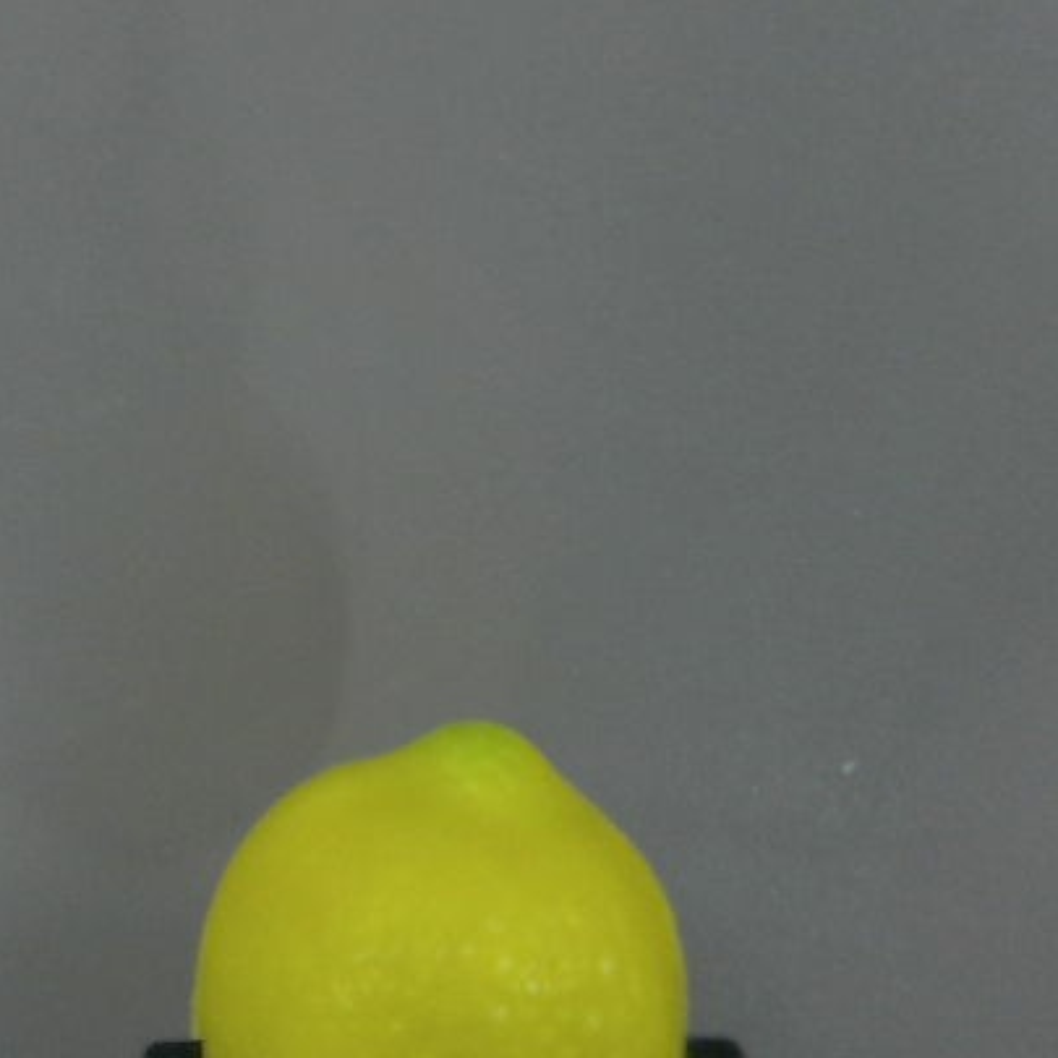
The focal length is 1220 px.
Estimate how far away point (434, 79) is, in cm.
21.5
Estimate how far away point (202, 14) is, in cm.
21.0
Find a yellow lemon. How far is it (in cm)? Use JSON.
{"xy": [437, 902], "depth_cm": 14.3}
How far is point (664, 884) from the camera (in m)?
0.24
